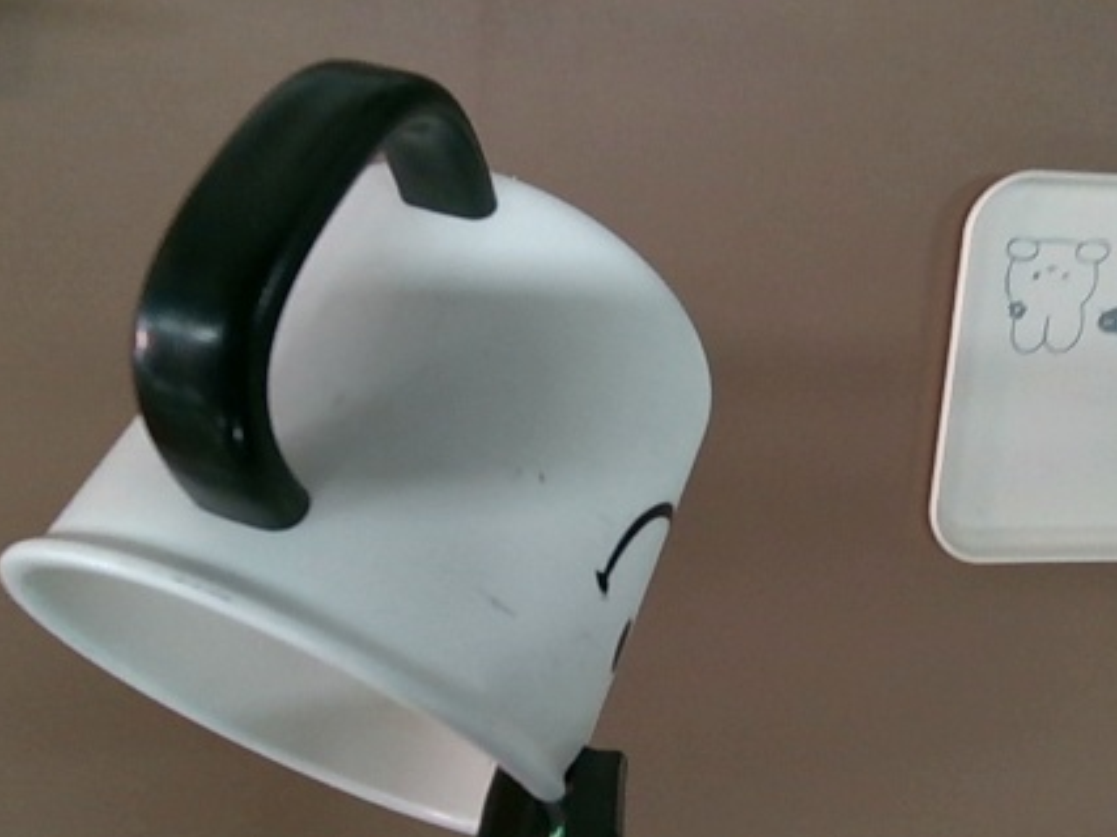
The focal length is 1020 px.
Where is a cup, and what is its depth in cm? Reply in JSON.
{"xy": [364, 545], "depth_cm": 13.4}
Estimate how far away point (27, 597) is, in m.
0.145
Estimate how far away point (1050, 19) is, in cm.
51.1
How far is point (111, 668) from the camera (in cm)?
17.4
